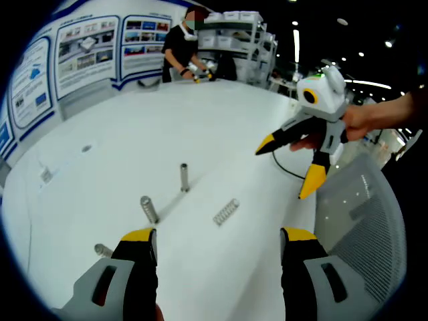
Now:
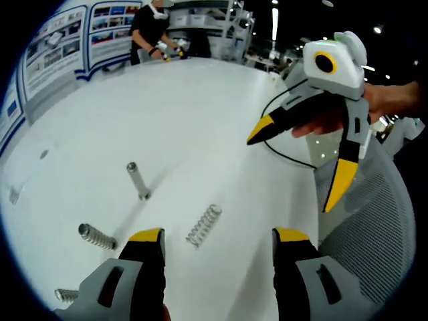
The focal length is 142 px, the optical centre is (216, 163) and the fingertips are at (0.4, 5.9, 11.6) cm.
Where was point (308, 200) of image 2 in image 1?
[305, 207]
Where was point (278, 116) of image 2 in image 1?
[278, 135]
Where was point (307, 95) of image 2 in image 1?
[300, 119]
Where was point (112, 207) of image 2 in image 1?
[157, 195]
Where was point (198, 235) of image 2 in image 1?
[221, 218]
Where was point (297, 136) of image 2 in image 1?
[293, 150]
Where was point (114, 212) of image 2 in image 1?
[159, 198]
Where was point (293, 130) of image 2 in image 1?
[291, 145]
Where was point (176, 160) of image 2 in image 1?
[209, 168]
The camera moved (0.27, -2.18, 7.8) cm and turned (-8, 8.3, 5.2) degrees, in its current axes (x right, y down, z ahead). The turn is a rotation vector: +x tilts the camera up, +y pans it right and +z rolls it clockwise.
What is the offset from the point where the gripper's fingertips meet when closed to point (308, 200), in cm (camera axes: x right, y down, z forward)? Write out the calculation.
Same point in image 1: (305, 207)
Lens distortion: too large to triangulate
Estimated depth ≈ 19.3 cm
Right of the camera ≈ 15.2 cm
Down from the camera ≈ 6.1 cm
From the fingertips = (right, down, depth) - fingertips = (15.2, 6.1, 19.3) - (0.4, 5.9, 11.6) = (14.8, 0.2, 7.7) cm
Between the fingers? no
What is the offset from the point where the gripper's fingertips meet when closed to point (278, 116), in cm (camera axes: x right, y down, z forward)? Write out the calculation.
Same point in image 1: (278, 135)
Lens distortion: too large to triangulate
Estimated depth ≈ 16.1 cm
Right of the camera ≈ 7.9 cm
Down from the camera ≈ -6.0 cm
From the fingertips = (right, down, depth) - fingertips = (7.9, -6.0, 16.1) - (0.4, 5.9, 11.6) = (7.5, -11.9, 4.5) cm
Between the fingers? no
